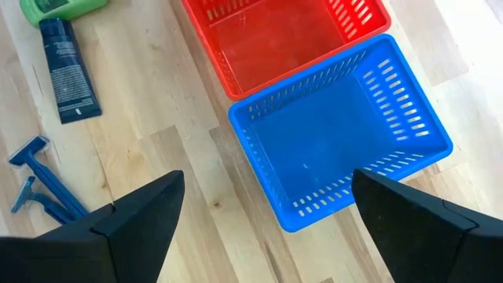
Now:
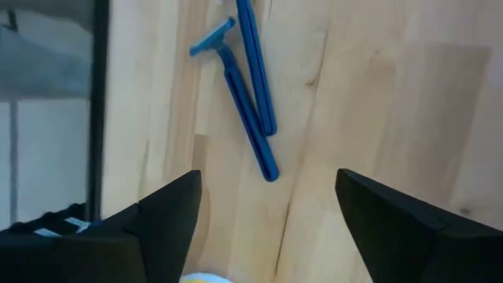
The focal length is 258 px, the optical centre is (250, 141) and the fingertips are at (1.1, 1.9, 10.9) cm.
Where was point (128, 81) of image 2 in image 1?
out of view
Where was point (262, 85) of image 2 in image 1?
[71, 205]
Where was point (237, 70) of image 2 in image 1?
[54, 202]
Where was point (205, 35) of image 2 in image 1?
[17, 197]
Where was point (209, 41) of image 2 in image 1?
[20, 198]
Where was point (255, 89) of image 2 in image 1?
[69, 209]
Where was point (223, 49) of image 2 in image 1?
[36, 196]
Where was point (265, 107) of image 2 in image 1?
[80, 215]
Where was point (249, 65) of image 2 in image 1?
[57, 198]
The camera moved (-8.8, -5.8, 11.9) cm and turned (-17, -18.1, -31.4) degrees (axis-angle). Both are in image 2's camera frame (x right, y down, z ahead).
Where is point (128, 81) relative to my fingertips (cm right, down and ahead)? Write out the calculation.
Match in image 1: out of view, so can't triangulate
Estimated depth: about 22.6 cm
Right of the camera = (x - centre x) * depth / focal length = (128 - 250) * 22.6 / 258 = -10.7 cm
Down from the camera = (y - centre y) * depth / focal length = (81 - 141) * 22.6 / 258 = -5.3 cm
Offset = (right, down, depth) - fingertips = (-10.7, -5.3, 22.6) - (1.1, 1.9, 10.9) = (-11.8, -7.2, 11.7) cm
Is that point where the fingertips would close? no
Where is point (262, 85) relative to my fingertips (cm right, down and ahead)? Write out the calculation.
Match in image 1: (71, 205)
Lens distortion: small
Corrected for the turn = (71, 205) rotated by (17, 18.1, 31.4) degrees = (181, 58)
Disparity in x = 181 - 262 = -81 px
Pixels from centre = 181 - 250 = -69 px
Depth = (focal length * move right - pixels from centre * move ahead) / disparity = (258 * (-8.8) - (-69) * 11.9) / (-81) = (-2270.4 - (-821.1)) / (-81) = -1449.3 / (-81) = 17.9 cm
Right of the camera = (x - centre x) * depth / focal length = (262 - 250) * 17.9 / 258 = 0.8 cm
Down from the camera = (y - centre y) * depth / focal length = (85 - 141) * 17.9 / 258 = -3.9 cm
Offset = (right, down, depth) - fingertips = (0.8, -3.9, 17.9) - (1.1, 1.9, 10.9) = (-0.3, -5.8, 7.0) cm
Is that point where the fingertips would close? no
